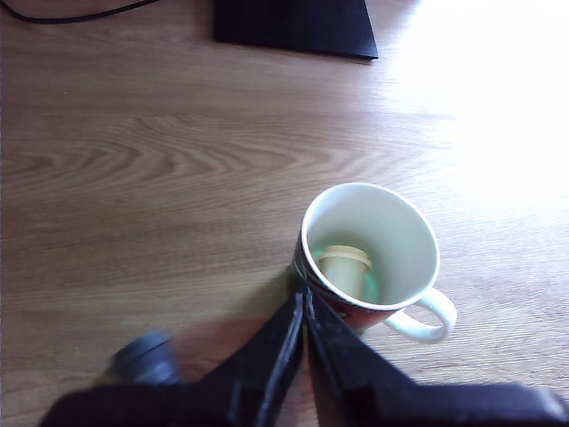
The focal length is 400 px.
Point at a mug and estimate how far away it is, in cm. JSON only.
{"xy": [360, 215], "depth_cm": 27.5}
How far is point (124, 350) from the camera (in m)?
0.225
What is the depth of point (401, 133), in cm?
40.4
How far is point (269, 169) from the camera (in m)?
0.351
